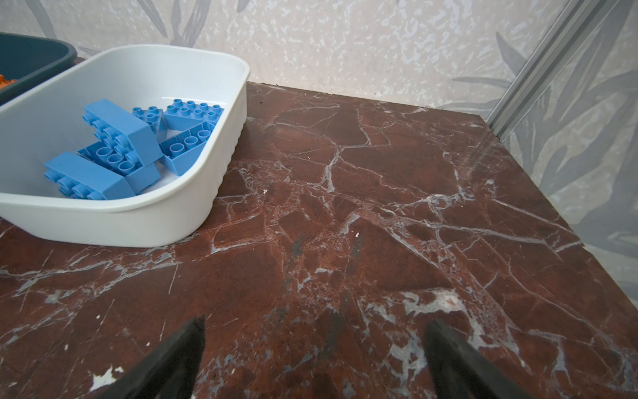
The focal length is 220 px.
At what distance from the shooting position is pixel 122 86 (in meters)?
0.270

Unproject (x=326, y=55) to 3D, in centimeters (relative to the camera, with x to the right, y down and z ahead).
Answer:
(2.7, -22.9, 38.0)

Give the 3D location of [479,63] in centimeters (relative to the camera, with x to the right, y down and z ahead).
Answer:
(27.9, -21.1, 37.0)

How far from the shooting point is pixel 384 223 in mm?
225

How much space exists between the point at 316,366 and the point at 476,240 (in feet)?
0.624

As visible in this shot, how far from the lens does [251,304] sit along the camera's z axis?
0.540 ft

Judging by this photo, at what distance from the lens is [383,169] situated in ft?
0.918

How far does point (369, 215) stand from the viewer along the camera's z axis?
9.05 inches

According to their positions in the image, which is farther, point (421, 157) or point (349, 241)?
point (421, 157)

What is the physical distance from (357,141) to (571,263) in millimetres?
250

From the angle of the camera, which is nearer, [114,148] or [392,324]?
[392,324]

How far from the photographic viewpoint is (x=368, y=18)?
34.3 cm

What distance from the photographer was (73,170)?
18.1cm

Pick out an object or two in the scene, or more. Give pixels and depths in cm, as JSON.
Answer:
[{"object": "white tub", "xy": [138, 221], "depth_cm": 14.8}]

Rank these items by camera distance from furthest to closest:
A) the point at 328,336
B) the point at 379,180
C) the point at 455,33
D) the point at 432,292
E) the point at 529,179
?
the point at 455,33 → the point at 529,179 → the point at 379,180 → the point at 432,292 → the point at 328,336

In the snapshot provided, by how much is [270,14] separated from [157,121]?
0.775 ft

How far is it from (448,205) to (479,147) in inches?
6.04

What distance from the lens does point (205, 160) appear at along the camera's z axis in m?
0.158
